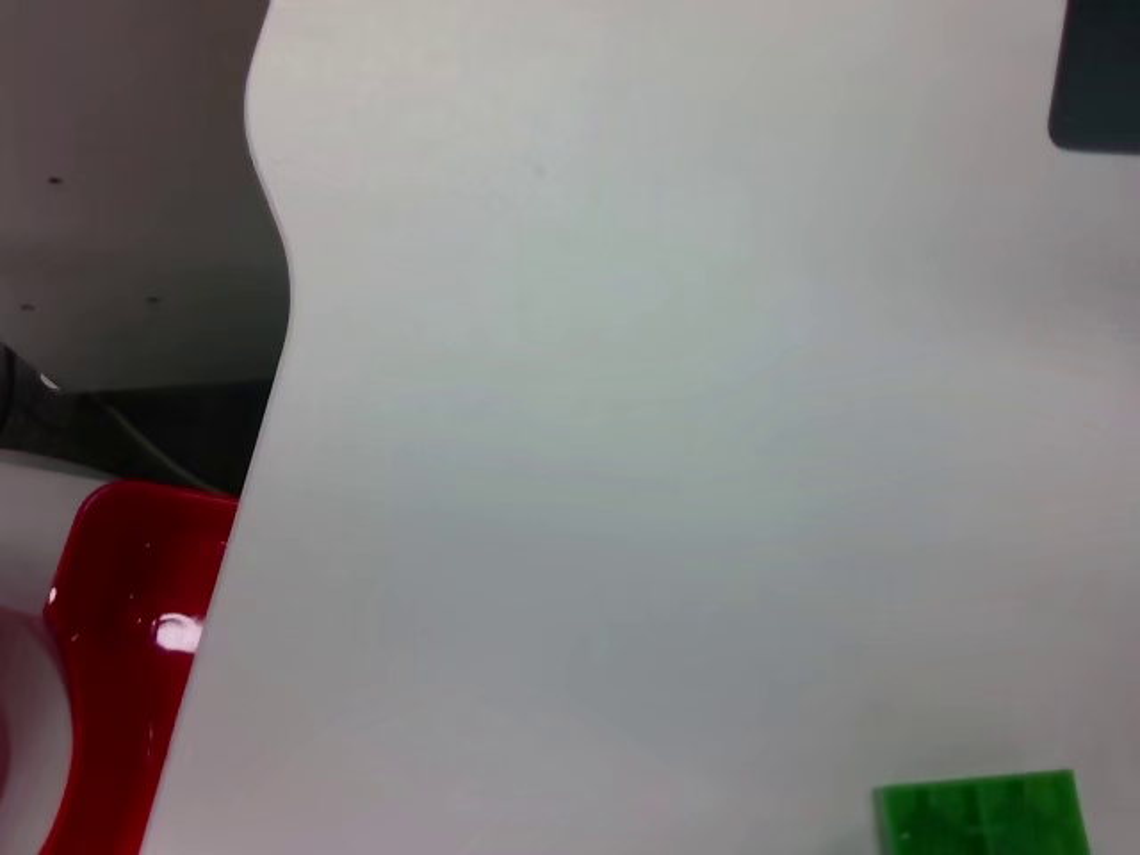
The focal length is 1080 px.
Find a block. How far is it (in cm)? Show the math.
Position in the image: (980, 816)
Edges: (875, 812), (1080, 812)
Size in pixels = 1080 − 875 = 205 px
Real size ≈ 3.6 cm
Distance from the camera = focal length × real size ÷ size in pixels = 1080 × 3.6 ÷ 205 = 19.0 cm
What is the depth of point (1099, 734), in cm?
19.7
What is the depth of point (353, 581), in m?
0.209
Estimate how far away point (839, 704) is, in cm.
20.0
